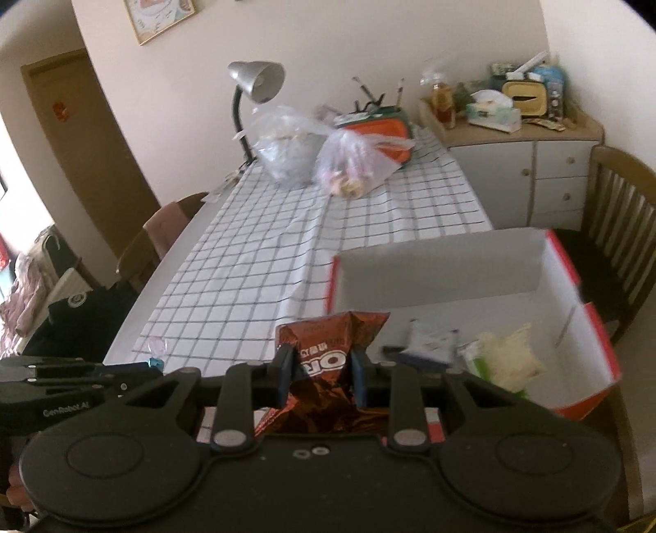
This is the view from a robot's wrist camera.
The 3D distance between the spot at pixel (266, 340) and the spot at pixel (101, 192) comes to 2.335 m.
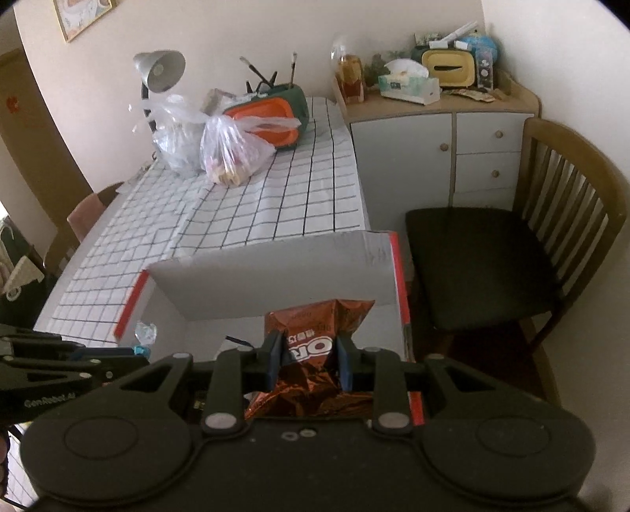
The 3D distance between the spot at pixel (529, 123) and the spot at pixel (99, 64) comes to 1.521 m.
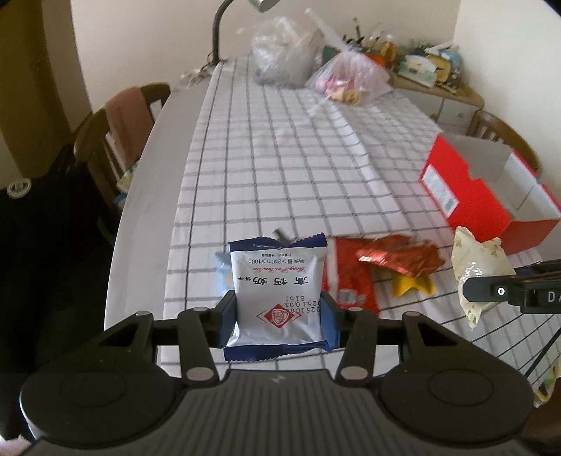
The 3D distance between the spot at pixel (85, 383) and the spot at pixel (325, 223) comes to 0.345 m.
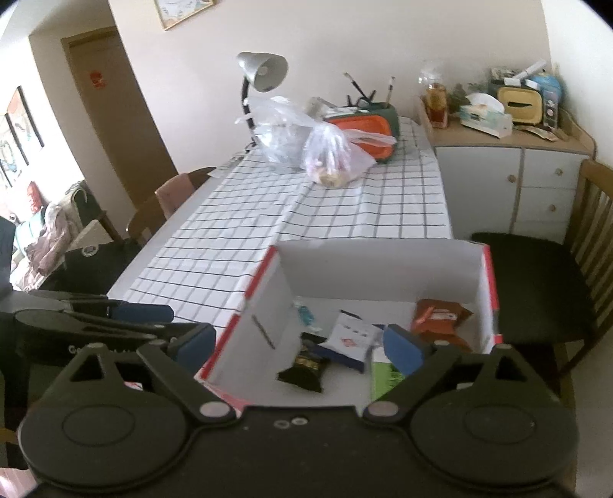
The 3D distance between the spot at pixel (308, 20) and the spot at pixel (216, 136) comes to 0.687 m.
